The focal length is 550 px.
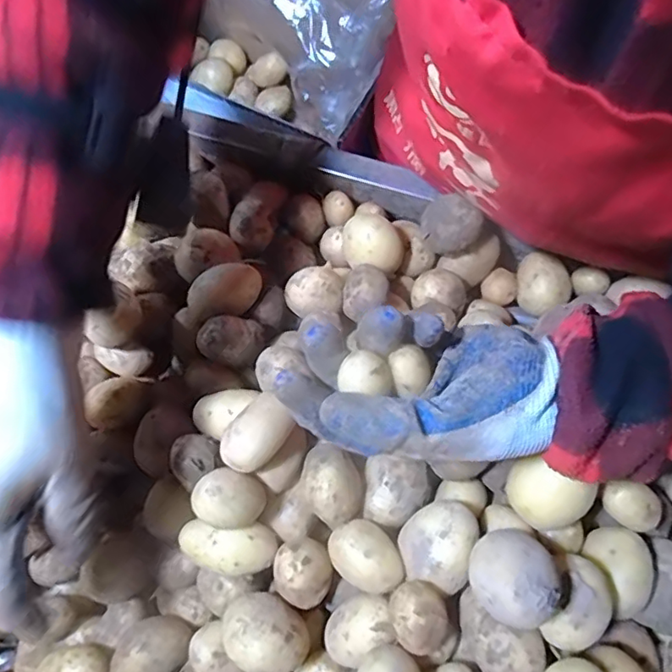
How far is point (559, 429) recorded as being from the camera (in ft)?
0.911

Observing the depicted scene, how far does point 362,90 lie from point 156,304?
0.408 metres

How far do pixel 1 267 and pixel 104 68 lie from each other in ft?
0.360

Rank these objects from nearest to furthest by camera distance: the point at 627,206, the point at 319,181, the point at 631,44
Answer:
the point at 631,44 < the point at 627,206 < the point at 319,181

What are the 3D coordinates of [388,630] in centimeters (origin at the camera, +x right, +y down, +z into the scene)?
(3.1, 17.6, 32.8)

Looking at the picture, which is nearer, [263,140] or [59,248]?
[59,248]

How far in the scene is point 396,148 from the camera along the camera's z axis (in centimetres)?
47.9

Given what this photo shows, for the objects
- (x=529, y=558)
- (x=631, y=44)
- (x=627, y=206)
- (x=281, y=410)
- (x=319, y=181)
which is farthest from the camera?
(x=319, y=181)

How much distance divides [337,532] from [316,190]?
293 millimetres

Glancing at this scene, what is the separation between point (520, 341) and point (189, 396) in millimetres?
245

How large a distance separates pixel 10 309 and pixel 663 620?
421 mm

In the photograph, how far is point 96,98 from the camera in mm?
277

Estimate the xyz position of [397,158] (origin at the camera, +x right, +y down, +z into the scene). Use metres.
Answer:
(0.054, -0.156, 0.487)

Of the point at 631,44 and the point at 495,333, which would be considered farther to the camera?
the point at 495,333

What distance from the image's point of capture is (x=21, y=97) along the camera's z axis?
253mm

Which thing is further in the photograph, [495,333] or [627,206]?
[495,333]

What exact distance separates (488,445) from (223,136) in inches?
14.66

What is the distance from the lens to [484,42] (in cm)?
19.5

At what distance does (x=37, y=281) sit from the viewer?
25.8cm

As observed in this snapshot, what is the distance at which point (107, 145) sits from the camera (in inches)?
11.23

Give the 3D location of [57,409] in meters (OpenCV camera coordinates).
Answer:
(-0.137, 0.036, 0.275)

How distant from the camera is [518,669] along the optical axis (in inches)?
12.05

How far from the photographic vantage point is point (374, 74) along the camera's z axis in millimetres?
671
